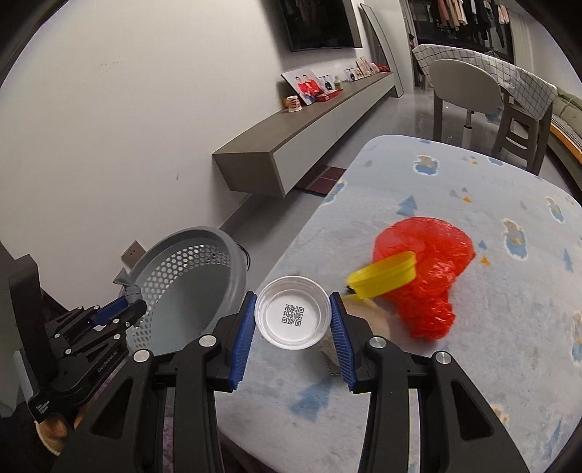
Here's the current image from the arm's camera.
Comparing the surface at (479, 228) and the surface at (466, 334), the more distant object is the surface at (479, 228).
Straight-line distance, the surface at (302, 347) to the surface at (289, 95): 140 cm.
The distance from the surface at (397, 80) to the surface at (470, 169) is 309 cm.
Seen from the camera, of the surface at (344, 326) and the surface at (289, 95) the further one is the surface at (289, 95).
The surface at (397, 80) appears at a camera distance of 222 cm.
